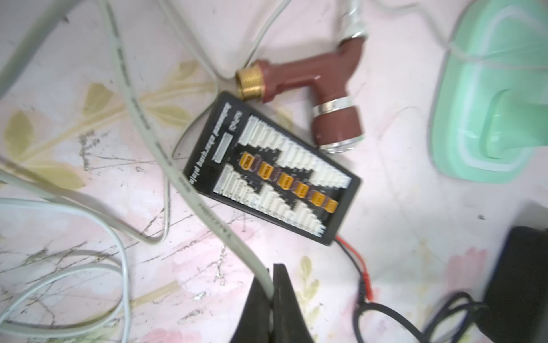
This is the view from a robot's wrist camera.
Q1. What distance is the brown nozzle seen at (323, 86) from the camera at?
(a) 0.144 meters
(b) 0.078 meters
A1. (a)

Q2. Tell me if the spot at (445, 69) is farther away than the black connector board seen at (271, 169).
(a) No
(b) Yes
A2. (b)

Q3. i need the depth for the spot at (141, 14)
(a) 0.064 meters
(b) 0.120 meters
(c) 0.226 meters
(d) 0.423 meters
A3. (b)

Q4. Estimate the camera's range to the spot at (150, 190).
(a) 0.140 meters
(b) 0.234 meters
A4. (a)

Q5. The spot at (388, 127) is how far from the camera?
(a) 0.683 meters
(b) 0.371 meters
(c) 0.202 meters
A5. (c)

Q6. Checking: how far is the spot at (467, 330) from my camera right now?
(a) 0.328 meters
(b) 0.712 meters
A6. (a)

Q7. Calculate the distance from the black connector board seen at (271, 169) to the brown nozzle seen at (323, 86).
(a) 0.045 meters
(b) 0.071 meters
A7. (b)

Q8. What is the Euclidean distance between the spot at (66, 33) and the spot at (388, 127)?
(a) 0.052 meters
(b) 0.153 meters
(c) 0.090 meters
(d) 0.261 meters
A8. (d)

